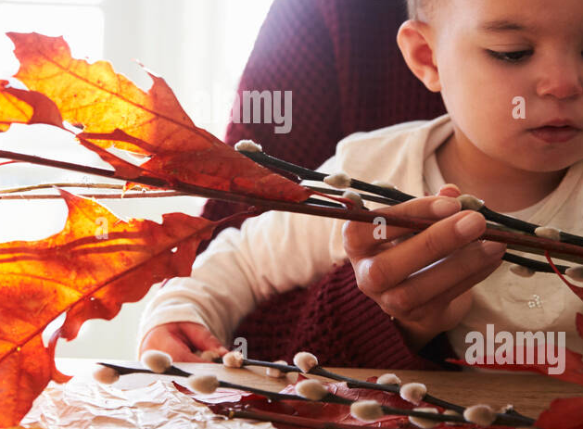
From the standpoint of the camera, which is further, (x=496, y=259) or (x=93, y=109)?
(x=496, y=259)

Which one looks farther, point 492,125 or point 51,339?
point 492,125

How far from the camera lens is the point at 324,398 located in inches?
14.2

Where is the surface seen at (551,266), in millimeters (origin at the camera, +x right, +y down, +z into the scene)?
(95, 19, 357)

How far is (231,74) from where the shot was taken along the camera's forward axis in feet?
5.45

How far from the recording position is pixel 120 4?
5.58ft

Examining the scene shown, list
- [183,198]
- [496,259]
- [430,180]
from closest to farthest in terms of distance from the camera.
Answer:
[496,259] → [430,180] → [183,198]

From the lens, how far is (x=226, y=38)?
1.68m

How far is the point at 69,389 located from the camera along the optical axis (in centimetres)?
41

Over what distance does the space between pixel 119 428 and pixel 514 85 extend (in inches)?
12.6

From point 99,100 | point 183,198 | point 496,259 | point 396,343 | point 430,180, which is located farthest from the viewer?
point 183,198

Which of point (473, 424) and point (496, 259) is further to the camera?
point (496, 259)

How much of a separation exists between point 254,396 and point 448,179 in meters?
0.35

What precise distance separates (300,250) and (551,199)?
0.59 ft

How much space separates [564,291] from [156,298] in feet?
0.87

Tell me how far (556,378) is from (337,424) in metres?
0.21

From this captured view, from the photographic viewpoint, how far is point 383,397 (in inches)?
15.7

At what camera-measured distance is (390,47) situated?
93cm

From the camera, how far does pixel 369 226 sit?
1.46 feet

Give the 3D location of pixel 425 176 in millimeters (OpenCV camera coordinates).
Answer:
(96, -28, 695)

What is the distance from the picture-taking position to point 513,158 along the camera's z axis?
59cm

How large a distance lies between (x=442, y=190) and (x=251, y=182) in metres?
0.10

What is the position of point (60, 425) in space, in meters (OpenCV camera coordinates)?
(-0.09, 0.08, 0.36)
